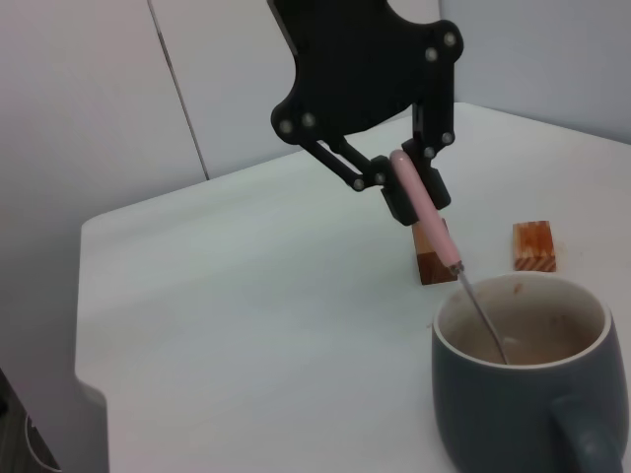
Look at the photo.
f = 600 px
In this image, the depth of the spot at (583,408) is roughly 24.8 cm.
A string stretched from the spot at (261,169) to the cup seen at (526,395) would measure 65.1 cm.
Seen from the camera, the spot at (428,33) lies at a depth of 26.6 cm.
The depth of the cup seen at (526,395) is 25.2 cm.
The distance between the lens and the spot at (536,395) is 25.1 cm.
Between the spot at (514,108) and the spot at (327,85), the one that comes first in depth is the spot at (327,85).
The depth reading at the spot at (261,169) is 85.8 cm.
